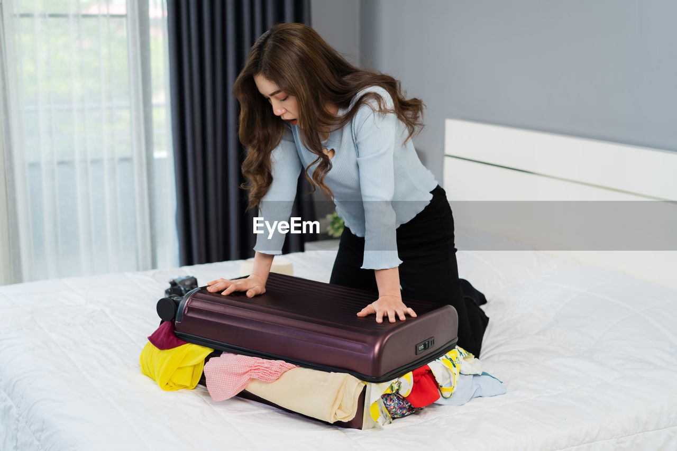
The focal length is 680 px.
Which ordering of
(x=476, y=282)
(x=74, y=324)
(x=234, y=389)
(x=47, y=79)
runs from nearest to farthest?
(x=234, y=389) < (x=74, y=324) < (x=476, y=282) < (x=47, y=79)

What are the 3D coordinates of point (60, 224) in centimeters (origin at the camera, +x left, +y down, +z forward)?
(139, -1, 338)

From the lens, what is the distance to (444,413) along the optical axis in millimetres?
1601

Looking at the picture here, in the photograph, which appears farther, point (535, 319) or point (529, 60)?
point (529, 60)

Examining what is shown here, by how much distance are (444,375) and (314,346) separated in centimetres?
34

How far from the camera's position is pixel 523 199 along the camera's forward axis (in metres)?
2.82

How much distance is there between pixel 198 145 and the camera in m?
3.56

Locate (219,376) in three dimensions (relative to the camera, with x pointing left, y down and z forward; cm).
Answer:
(28, 35, 158)

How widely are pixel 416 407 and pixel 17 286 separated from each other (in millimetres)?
1623

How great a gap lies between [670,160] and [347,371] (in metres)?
1.42

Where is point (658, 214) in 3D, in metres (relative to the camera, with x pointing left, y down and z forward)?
(-1.10, -0.04, 2.32)

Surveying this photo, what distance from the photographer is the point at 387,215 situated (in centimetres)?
162

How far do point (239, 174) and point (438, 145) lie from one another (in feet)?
3.59

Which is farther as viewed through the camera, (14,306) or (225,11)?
(225,11)

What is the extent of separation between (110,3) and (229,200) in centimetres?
114

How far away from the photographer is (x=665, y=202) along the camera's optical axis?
229 centimetres

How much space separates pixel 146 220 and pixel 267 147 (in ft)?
6.45

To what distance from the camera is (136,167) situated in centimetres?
348

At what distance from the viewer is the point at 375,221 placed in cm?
160

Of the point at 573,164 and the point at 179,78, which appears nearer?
the point at 573,164

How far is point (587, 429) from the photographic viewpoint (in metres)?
1.55

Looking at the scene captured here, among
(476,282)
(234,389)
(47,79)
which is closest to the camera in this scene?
(234,389)

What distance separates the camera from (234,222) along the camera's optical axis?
3.70 meters
